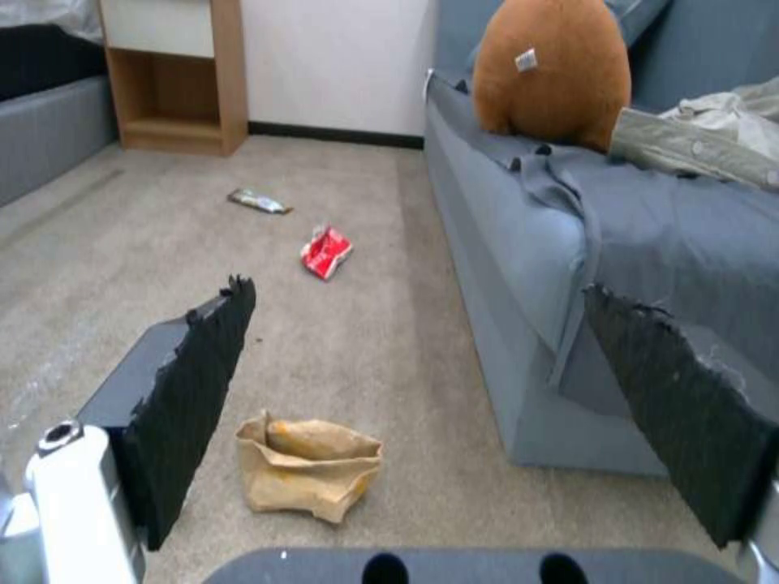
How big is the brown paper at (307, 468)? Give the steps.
Real span ≈ 17.8 cm
Opposite edges: (237, 458), (373, 479)
Span in pixels = sqrt((373 - 237)^2 + (479 - 458)^2) = 138 px
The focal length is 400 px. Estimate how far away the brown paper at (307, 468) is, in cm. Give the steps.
Distance = focal length * real span / span in pixels = 400 * 17.8 / 138 = 51.6 cm
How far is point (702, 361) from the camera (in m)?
0.082
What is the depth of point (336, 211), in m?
1.268
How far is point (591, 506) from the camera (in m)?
0.569
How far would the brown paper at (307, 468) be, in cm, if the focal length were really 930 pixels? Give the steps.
Distance = focal length * real span / span in pixels = 930 * 17.8 / 138 = 120.0 cm
